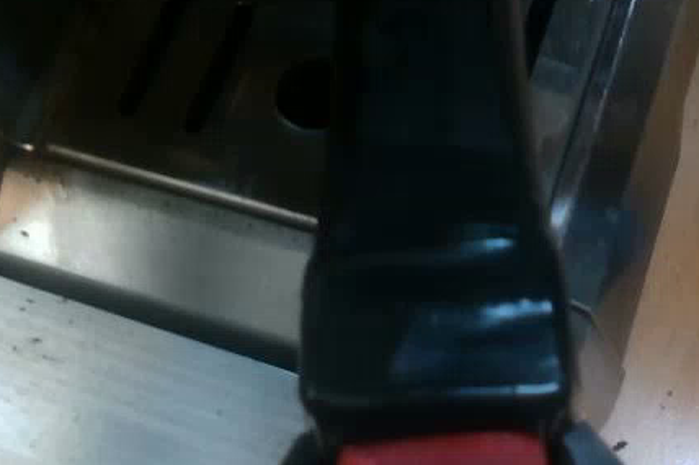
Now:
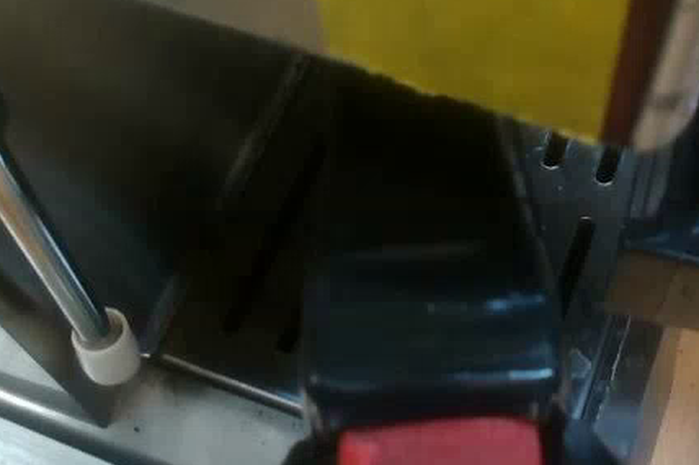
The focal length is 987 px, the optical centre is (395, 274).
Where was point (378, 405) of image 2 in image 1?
moved
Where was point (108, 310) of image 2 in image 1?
out of view
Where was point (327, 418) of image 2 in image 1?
moved
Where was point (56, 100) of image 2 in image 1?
out of view
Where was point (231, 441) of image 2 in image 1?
[135, 239]
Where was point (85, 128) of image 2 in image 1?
out of view
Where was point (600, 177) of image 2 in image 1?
out of view
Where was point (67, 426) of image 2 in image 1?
out of view
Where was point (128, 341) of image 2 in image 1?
out of view
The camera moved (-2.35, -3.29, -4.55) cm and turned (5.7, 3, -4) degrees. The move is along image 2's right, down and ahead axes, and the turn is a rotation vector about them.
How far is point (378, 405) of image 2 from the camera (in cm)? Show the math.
Same point in image 1: it moved, so can't triangulate
Depth ≈ 9.2 cm
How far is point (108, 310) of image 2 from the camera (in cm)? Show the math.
Same point in image 1: out of view, so can't triangulate
Depth ≈ 22.0 cm
